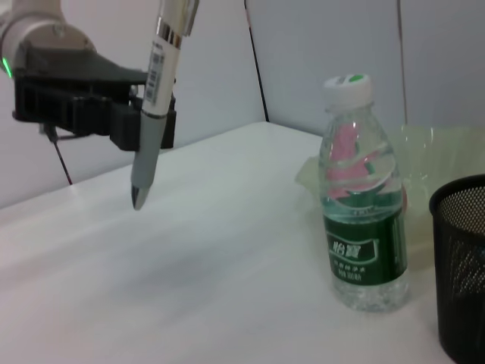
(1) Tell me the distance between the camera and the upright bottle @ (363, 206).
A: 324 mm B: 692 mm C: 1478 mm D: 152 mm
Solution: A: 324 mm
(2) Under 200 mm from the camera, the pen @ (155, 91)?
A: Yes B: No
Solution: B: No
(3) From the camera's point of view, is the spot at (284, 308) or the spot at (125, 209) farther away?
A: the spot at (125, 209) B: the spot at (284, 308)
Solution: A: the spot at (125, 209)
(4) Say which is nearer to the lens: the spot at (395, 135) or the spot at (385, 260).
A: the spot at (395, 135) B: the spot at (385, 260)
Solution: B: the spot at (385, 260)
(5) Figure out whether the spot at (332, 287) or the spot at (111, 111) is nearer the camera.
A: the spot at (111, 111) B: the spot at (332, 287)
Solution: A: the spot at (111, 111)
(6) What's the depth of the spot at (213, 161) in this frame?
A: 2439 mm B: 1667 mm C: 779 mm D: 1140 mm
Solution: C: 779 mm
